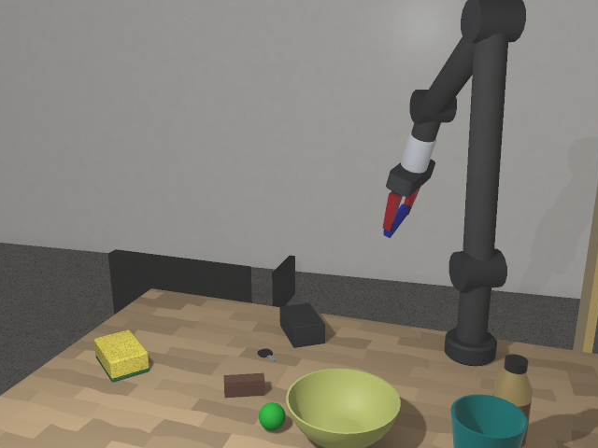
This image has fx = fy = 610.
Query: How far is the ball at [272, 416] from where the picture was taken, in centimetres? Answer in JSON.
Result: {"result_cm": 88.1}
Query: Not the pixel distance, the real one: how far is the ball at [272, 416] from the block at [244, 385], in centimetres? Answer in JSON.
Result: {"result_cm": 11.0}
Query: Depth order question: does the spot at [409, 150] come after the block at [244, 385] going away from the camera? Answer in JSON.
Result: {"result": true}
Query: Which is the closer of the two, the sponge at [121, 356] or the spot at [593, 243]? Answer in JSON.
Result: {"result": "sponge at [121, 356]"}
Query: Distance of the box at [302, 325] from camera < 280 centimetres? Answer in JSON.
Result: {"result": true}
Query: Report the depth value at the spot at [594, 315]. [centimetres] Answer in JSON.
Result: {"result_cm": 240.6}
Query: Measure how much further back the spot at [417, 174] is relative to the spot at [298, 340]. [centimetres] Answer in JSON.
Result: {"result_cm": 19.3}
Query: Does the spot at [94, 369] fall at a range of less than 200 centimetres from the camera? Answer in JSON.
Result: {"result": true}
